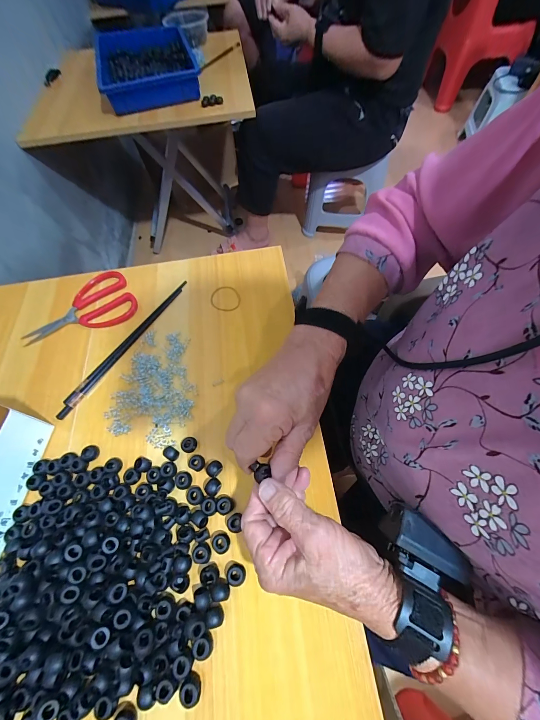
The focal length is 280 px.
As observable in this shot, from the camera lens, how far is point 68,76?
95.8 centimetres

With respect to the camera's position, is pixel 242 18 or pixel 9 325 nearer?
pixel 9 325

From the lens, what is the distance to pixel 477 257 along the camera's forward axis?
9.07 inches

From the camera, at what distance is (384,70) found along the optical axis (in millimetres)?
732

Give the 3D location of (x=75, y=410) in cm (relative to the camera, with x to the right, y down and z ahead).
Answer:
(-24.6, 6.7, 36.3)

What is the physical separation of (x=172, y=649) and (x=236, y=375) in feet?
0.870

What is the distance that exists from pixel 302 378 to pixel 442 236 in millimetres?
179

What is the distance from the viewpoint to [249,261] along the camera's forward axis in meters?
0.472

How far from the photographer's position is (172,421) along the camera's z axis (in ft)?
1.132

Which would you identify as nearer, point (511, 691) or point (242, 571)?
point (511, 691)

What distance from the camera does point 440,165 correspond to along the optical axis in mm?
260

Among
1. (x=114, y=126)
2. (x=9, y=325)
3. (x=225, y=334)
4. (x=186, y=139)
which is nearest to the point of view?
(x=225, y=334)

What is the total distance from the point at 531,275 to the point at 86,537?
416mm

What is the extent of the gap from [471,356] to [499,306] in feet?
0.127

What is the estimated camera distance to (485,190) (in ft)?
0.706

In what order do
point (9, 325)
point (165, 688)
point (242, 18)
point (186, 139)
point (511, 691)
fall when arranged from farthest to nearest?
1. point (242, 18)
2. point (186, 139)
3. point (9, 325)
4. point (165, 688)
5. point (511, 691)

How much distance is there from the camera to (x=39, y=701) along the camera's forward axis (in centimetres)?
22.3

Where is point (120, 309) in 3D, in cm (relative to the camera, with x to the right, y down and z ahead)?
(-22.9, -7.5, 44.3)

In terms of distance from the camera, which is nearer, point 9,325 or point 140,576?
point 140,576

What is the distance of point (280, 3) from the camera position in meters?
0.734

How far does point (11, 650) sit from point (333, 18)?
4.031 ft

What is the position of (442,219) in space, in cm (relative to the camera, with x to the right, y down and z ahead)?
(15.1, -12.1, 24.7)

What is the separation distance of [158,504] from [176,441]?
0.233 ft
